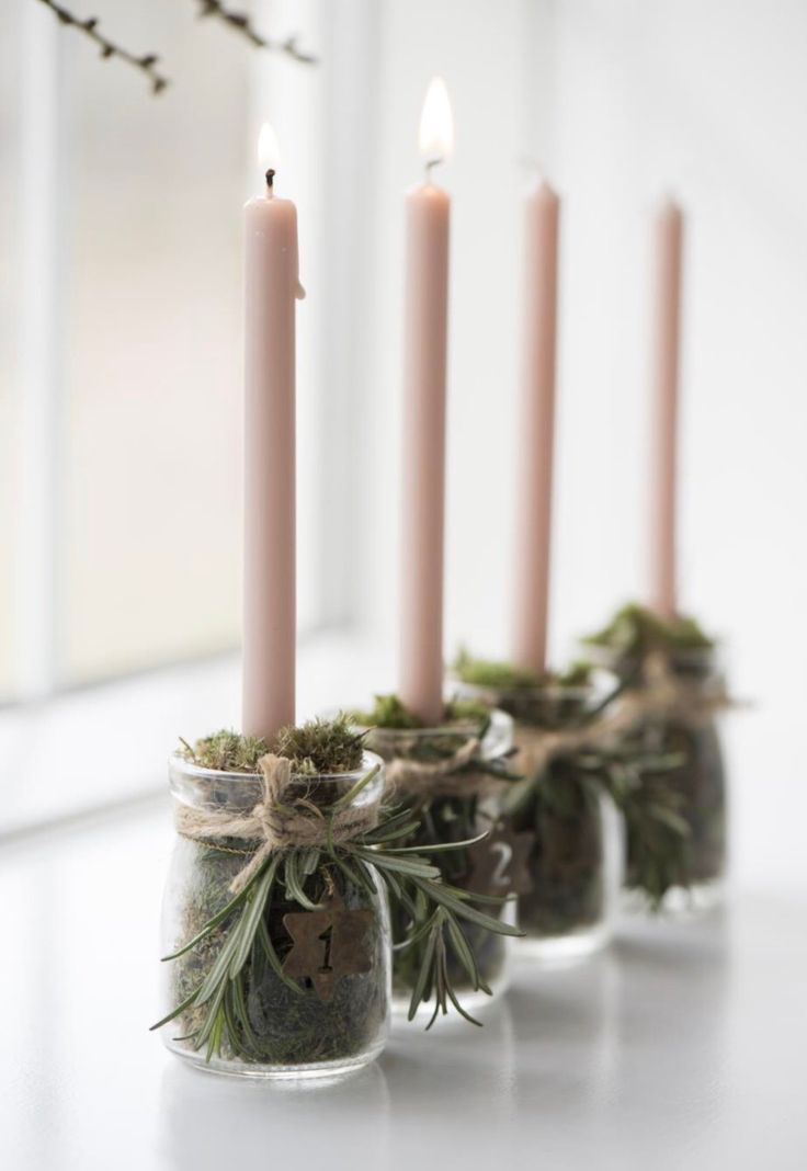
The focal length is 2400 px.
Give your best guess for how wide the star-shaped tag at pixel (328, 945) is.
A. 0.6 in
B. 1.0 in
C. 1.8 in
B
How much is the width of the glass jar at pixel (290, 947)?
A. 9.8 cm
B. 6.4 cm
B
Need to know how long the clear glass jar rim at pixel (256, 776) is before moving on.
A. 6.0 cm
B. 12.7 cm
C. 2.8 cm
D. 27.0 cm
A
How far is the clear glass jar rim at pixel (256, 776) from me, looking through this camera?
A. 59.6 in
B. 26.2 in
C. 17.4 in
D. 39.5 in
B
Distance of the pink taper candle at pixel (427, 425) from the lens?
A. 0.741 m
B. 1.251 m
A
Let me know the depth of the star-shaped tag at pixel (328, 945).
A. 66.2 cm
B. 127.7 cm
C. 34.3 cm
A
